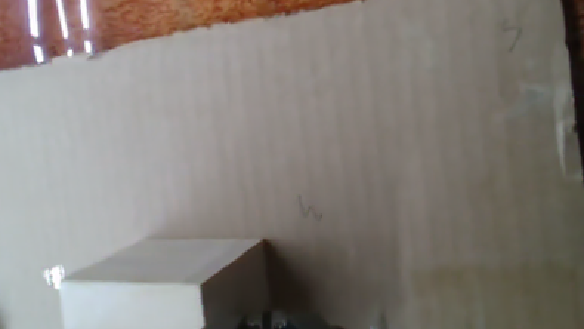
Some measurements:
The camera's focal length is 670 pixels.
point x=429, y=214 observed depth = 25.6 centimetres
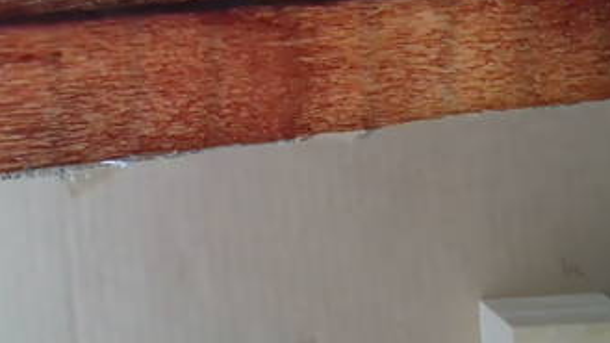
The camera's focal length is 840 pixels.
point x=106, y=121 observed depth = 41.2 centimetres
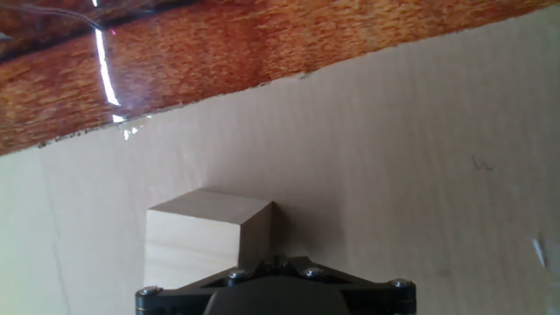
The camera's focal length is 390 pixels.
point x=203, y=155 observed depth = 28.4 centimetres
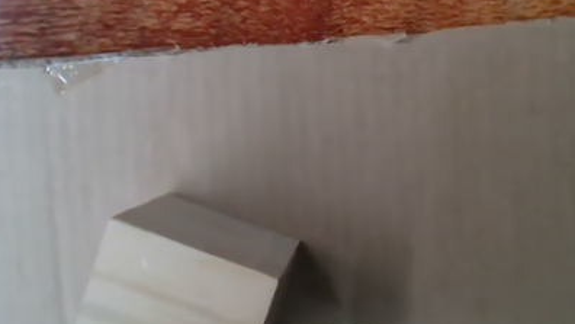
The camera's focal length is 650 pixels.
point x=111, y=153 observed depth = 28.0 centimetres
